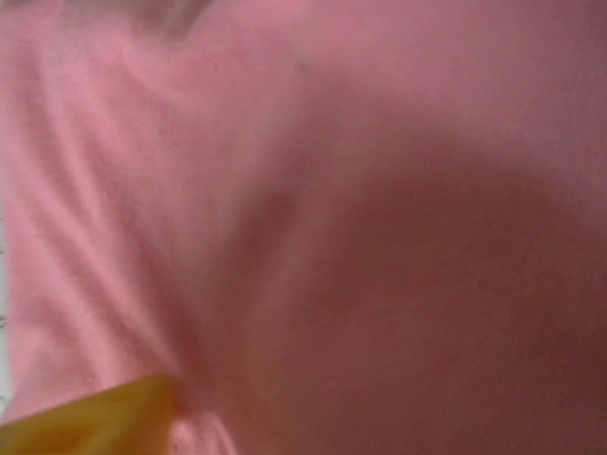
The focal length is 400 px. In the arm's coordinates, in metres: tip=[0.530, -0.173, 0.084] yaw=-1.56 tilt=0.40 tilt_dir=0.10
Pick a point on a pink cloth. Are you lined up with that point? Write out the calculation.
Pink cloth: at (320, 211)
Spot straight below the gripper: (294, 340)
Error right in the image ≈ 0.009 m
Error up in the image ≈ 0.044 m
Image right, in the arm's axes = (cos(yaw), sin(yaw)) = (cos(-1.56), sin(-1.56)) = (0.011, -1.000)
Image up, in the arm's axes = (-sin(yaw), cos(yaw)) = (1.000, 0.011)
Move = error right × image right + error up × image up = 0.009 × (0.011, -1.000) + 0.044 × (1.000, 0.011) = (0.044, -0.009) m
New position = tip + move = (0.530, -0.173) + (0.044, -0.009) = (0.574, -0.182) m
Distance to move = √(0.044² + (-0.009)²) = 0.045 m
Lined up (within 0.02 m)? 0.045 ≥ 0.02, so no
